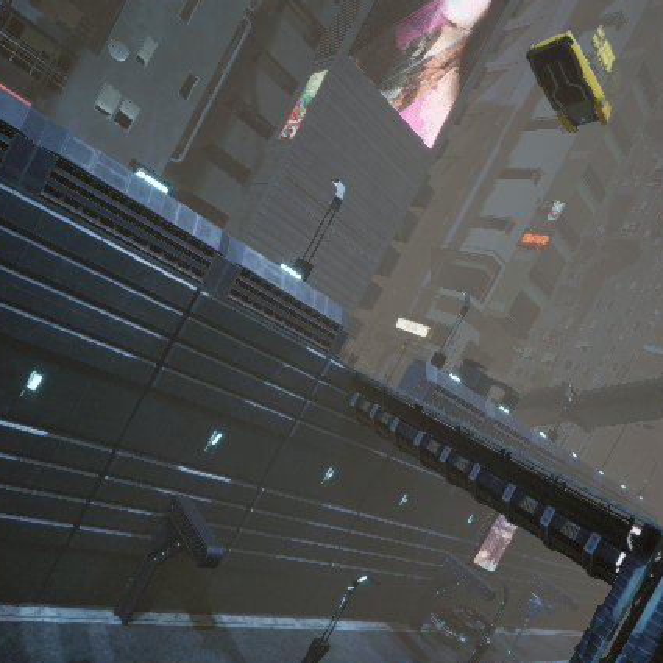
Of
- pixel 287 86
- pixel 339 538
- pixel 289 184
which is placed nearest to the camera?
pixel 339 538

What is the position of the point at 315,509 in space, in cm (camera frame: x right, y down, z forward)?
(-67, 812, 2186)

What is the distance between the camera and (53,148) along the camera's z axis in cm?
1451

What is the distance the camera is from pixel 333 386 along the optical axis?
20.8m

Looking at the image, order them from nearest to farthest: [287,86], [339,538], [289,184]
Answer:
[339,538] < [289,184] < [287,86]

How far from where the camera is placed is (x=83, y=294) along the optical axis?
49.3 feet

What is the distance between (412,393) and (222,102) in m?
21.4

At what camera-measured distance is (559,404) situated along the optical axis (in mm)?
40500

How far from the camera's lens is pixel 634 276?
61790 mm

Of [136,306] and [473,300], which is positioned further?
[473,300]

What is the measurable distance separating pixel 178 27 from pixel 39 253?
1753 centimetres

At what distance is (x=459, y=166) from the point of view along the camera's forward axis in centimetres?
6282

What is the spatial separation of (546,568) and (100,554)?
33.3 m

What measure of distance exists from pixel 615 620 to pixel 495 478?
482cm

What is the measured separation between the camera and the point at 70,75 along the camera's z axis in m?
24.6

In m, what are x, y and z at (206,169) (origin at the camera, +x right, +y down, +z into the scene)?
(-7.01, -9.03, 30.14)

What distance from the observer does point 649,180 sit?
62.9 m

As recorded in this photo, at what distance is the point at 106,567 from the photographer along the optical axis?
686 inches

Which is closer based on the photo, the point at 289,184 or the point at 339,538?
the point at 339,538

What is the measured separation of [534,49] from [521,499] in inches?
616

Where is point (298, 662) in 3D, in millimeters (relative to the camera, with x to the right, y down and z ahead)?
(-1367, 14010, 19719)

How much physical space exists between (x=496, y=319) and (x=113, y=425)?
44.9 meters

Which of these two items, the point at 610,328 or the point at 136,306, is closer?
the point at 136,306
